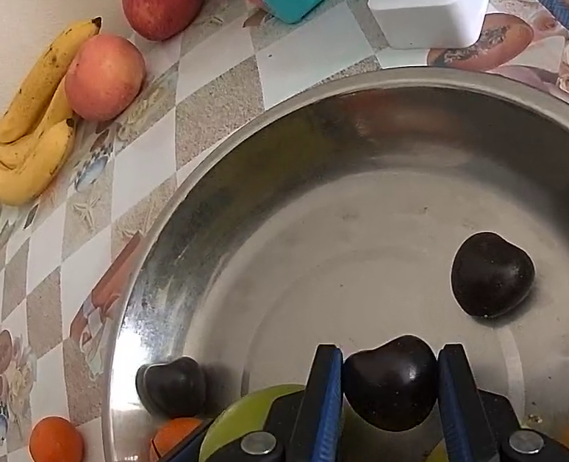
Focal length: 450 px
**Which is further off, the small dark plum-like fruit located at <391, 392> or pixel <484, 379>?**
pixel <484, 379>

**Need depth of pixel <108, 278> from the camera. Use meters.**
about 0.273 meters

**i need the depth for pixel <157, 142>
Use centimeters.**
about 29.5 centimeters

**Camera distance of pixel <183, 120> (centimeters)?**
about 28.7 centimeters

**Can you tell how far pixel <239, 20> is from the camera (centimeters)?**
about 31.0 centimeters

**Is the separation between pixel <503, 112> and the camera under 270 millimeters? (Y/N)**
Y

